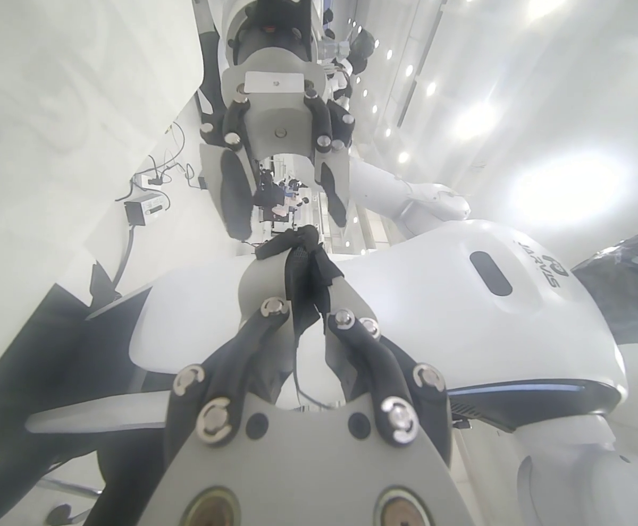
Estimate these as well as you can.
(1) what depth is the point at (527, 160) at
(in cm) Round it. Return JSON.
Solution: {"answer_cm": 352}
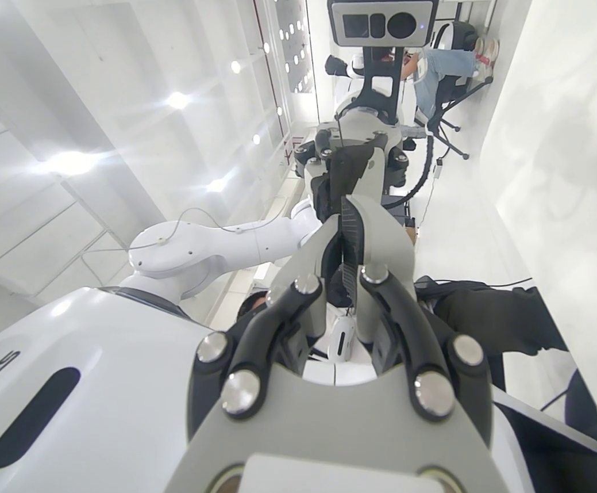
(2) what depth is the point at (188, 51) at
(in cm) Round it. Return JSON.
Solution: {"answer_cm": 369}
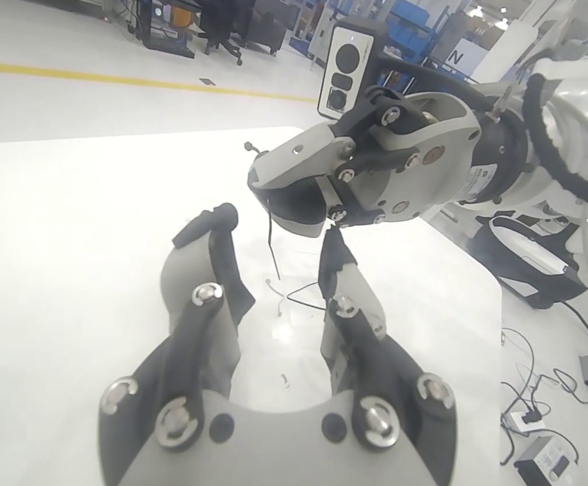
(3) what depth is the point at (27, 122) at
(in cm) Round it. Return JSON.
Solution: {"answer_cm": 117}
